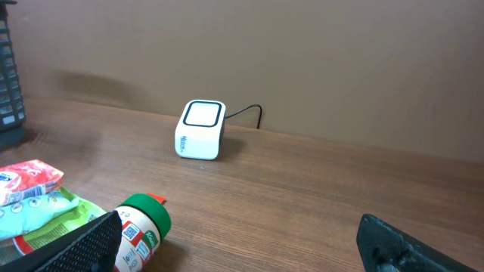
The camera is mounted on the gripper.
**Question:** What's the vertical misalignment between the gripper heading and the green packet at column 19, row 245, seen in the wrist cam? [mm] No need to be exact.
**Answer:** down: 160

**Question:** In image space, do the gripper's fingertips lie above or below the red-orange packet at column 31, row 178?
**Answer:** below

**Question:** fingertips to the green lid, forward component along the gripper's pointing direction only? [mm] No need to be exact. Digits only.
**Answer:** 137

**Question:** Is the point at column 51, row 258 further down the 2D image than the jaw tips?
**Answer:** yes

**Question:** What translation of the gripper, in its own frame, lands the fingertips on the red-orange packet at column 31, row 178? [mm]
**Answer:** left: 259, down: 103, forward: 177

